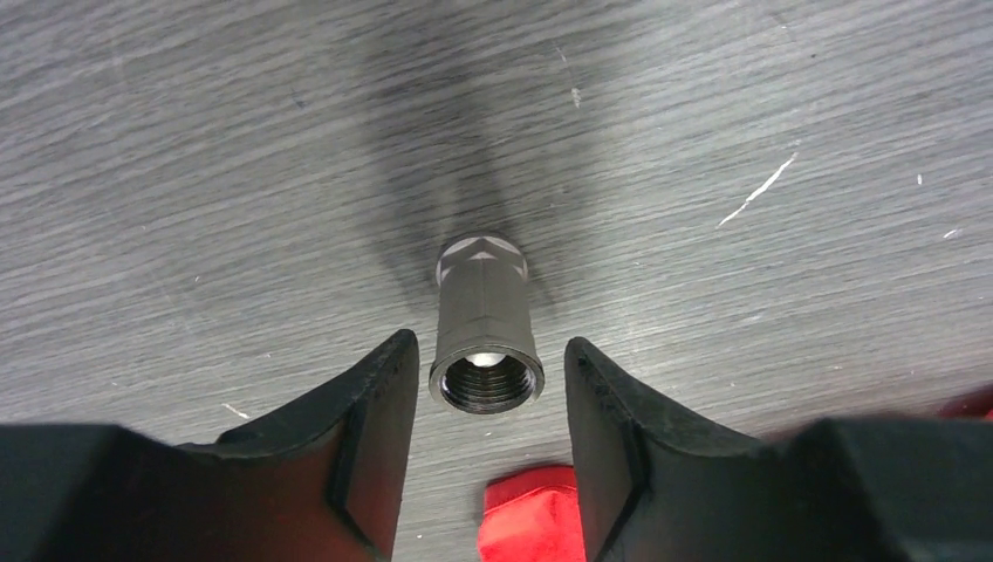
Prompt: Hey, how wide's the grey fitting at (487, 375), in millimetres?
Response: About 21 millimetres across.

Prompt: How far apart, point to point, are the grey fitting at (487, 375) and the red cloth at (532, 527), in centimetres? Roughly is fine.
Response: About 12 centimetres.

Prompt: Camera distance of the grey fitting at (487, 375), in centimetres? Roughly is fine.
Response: It's 12 centimetres away.

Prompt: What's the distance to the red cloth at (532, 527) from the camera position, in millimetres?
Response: That's 210 millimetres.

